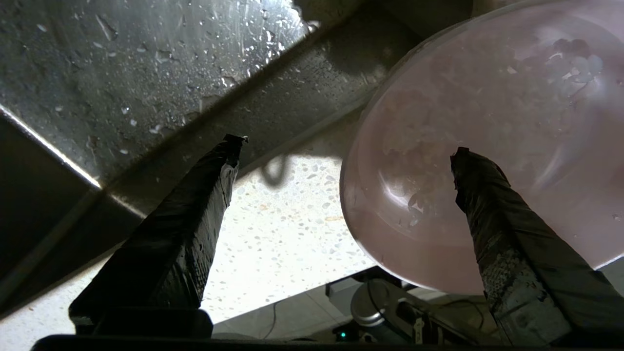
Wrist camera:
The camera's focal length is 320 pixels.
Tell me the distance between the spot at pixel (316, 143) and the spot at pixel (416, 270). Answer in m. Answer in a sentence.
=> Between the spot at pixel (316, 143) and the spot at pixel (416, 270), the distance is 0.077 meters.
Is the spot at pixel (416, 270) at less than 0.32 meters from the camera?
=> Yep.
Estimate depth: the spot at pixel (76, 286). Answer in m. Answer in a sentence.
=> Judging by eye, the spot at pixel (76, 286) is 0.243 meters from the camera.
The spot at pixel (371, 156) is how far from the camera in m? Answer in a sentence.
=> The spot at pixel (371, 156) is at a depth of 0.132 meters.
